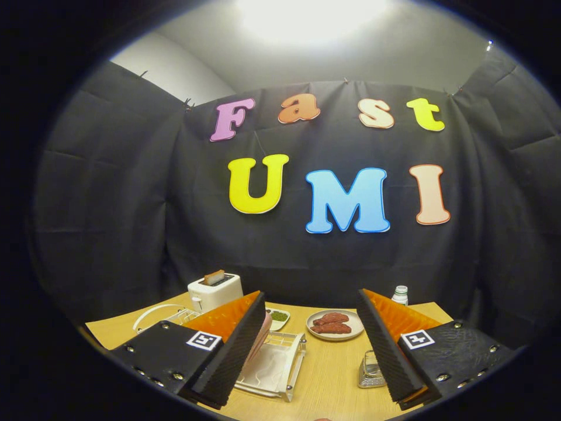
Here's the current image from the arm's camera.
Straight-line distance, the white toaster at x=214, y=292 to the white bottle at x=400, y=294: 55.7 centimeters.
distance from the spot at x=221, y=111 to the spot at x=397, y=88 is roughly 106.9 centimeters
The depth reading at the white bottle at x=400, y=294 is 40.0 centimeters.
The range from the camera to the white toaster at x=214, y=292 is 53.7 centimeters.
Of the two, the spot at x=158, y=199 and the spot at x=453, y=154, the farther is the spot at x=158, y=199.
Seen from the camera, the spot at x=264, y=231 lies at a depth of 84.5 centimeters.
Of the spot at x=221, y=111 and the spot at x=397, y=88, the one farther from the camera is the spot at x=221, y=111.
